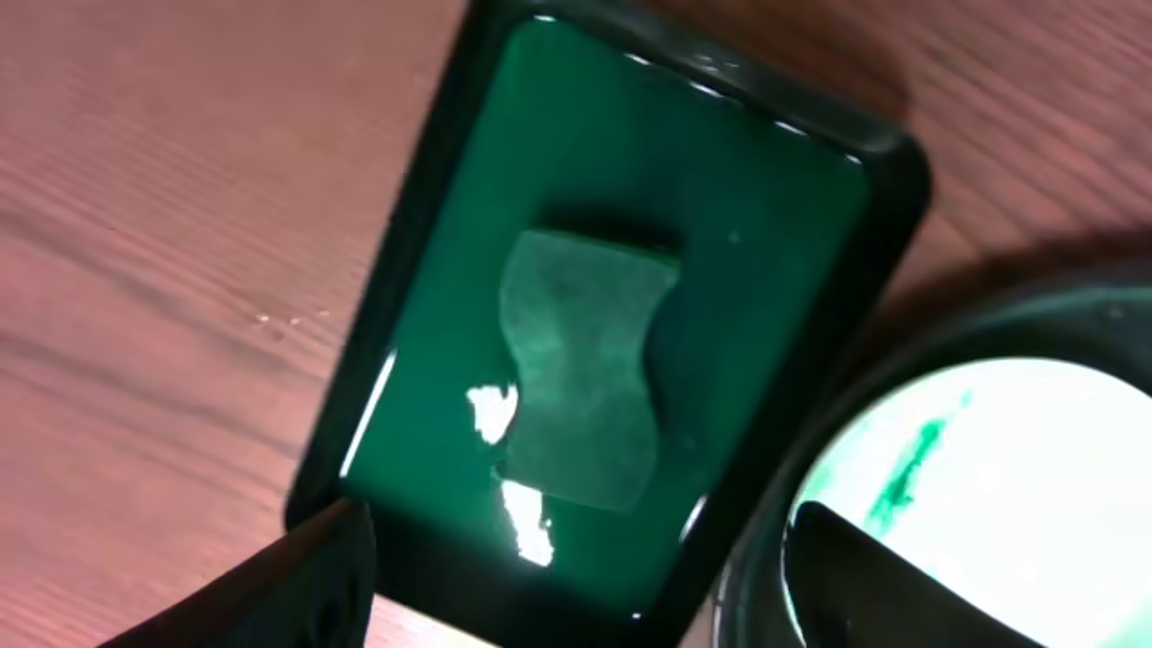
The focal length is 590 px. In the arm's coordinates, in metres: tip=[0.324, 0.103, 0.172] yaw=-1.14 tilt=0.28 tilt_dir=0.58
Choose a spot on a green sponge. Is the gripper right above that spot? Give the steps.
Green sponge: at (585, 287)
Where the gripper would land: (593, 339)
Gap right in the image ≈ -0.003 m
Gap up in the image ≈ 0.022 m
Image right, in the arm's axes = (cos(yaw), sin(yaw)) = (cos(-1.14), sin(-1.14)) = (0.418, -0.909)
Image up, in the arm's axes = (-sin(yaw), cos(yaw)) = (0.909, 0.418)
Move = gap right * image right + gap up * image up = -0.003 * (0.418, -0.909) + 0.022 * (0.909, 0.418) = (0.019, 0.012) m
New position = tip + move = (0.324, 0.103) + (0.019, 0.012) = (0.343, 0.115) m
Length of the move = sqrt(0.019^2 + 0.012^2) = 0.022 m
Lined up (within 0.02 m)? 0.022 >= 0.02, so no
